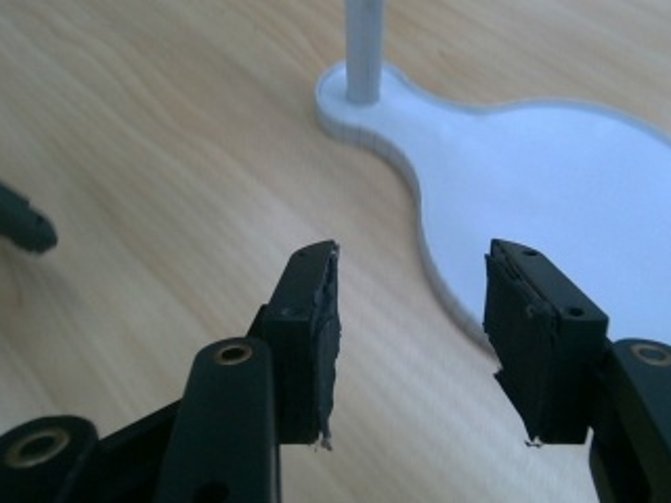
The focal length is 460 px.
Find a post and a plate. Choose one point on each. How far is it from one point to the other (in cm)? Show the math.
Post: pixel (368, 49), depth ≈ 24.5 cm
Plate: pixel (579, 179), depth ≈ 25.1 cm
Offset across the image ≈ 13.6 cm
Depth offset = 25.1 - 24.5 = 0.6 cm
Total distance = sqrt(offset across the image^2 + depth offset^2) = sqrt(13.6^2 + 0.6^2) = 13.6 cm
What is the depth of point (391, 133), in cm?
26.3
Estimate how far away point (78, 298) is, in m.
0.222
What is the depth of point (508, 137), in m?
0.265
